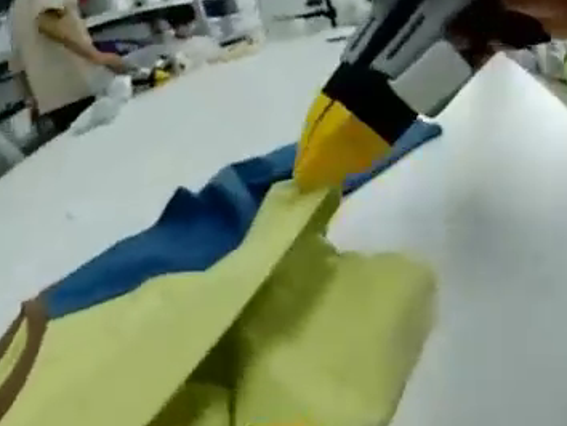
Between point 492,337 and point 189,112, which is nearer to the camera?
point 492,337

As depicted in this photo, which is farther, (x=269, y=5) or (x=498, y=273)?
(x=269, y=5)

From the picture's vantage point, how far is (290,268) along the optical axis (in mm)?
169

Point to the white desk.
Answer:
(538, 357)

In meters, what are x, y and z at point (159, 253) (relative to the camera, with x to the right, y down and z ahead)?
(-0.086, 0.027, 0.224)

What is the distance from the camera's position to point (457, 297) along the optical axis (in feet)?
0.523

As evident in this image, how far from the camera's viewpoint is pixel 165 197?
306 millimetres

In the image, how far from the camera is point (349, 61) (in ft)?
0.520

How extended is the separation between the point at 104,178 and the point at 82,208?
7.3cm

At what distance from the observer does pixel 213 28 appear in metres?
3.507

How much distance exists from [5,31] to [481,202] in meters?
2.333

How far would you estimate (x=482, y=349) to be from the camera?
0.131m

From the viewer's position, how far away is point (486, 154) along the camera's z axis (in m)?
0.279

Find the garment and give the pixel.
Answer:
[234,308]

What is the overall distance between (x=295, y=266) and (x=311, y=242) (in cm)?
1.7

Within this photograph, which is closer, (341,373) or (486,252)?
(341,373)

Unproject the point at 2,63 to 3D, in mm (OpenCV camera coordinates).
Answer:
(-1658, -1067, 1443)

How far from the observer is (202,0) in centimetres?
312.7

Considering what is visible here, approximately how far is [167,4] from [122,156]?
2.982m
